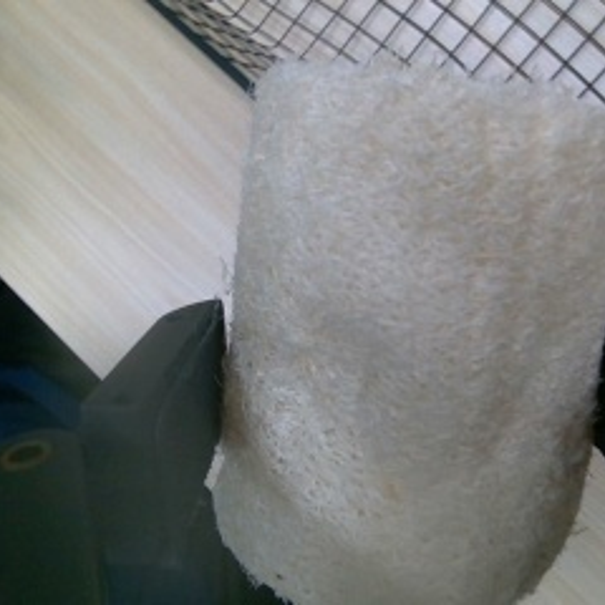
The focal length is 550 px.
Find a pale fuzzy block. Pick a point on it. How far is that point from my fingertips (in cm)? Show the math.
Where the fingertips would meet: at (395, 333), depth ≈ 11.2 cm
Pale fuzzy block: at (432, 207), depth ≈ 6.7 cm
Ahead = object depth − fingertip depth = 6.7 − 11.2 = -4.5 cm
Right of the fingertips ≈ 0.1 cm
Down from the fingertips ≈ -1.8 cm
Straight-line distance = √(ahead² + right² + down²) = √((-4.5)² + 0.1² + (-1.8)²) = 4.8 cm
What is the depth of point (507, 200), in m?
0.07
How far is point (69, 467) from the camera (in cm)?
6.1
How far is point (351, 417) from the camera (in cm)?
7.5
